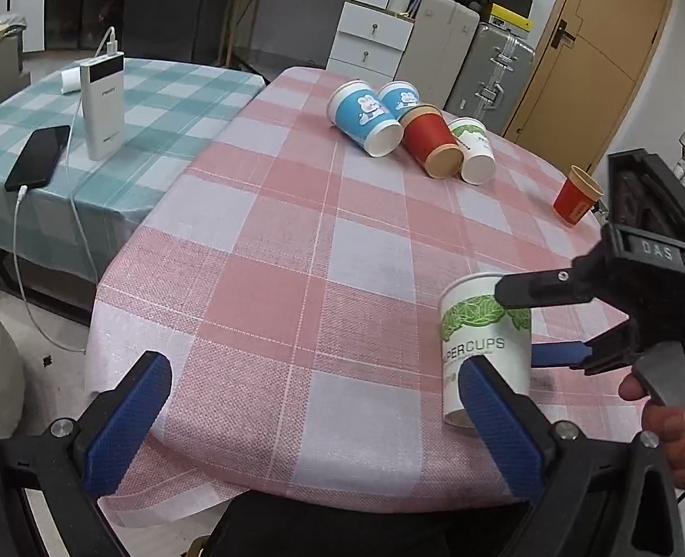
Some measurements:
[INFO] lens-to-white cup located at column 477, row 150 distance (centimetres): 42.2
[INFO] the phone located at column 38, row 159 camera range (centimetres): 34.4
[INFO] real distance the phone located at column 38, row 159 to the red cup located at column 428, row 139 (centimetres): 57.3
[INFO] the red cup located at column 428, row 139 distance to camera (centimetres): 40.3
